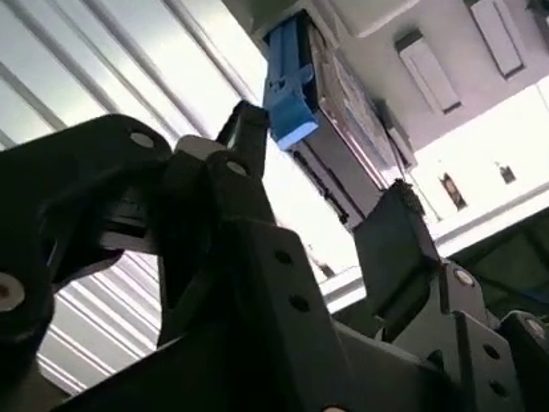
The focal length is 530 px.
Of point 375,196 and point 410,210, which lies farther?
point 375,196

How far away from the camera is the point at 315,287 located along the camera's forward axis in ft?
0.275

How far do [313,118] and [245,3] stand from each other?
161mm

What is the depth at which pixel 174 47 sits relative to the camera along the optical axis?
0.336 metres

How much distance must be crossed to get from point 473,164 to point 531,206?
63 millimetres

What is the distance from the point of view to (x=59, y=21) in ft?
1.076

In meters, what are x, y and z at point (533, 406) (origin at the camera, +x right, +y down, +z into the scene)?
(0.050, 0.038, 0.099)

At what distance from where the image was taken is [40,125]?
369 mm

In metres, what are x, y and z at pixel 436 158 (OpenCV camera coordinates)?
(0.118, -0.034, 0.380)

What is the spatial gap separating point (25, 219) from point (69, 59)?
299 millimetres

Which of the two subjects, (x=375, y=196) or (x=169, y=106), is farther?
(x=169, y=106)

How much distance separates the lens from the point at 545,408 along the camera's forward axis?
0.319 ft

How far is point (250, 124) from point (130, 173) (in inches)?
1.86

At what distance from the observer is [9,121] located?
367 millimetres

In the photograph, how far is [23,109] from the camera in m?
0.362

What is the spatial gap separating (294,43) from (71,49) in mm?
166

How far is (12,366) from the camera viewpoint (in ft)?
0.206

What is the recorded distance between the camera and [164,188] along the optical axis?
0.103 metres

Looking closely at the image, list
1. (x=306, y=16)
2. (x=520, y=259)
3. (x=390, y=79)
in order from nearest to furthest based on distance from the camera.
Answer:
(x=306, y=16), (x=390, y=79), (x=520, y=259)

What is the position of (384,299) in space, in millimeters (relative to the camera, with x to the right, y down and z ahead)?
(27, 23, 129)

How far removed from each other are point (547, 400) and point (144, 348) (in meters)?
0.446

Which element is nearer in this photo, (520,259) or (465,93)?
(465,93)

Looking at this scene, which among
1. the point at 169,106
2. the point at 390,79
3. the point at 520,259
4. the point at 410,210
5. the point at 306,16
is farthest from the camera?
the point at 520,259
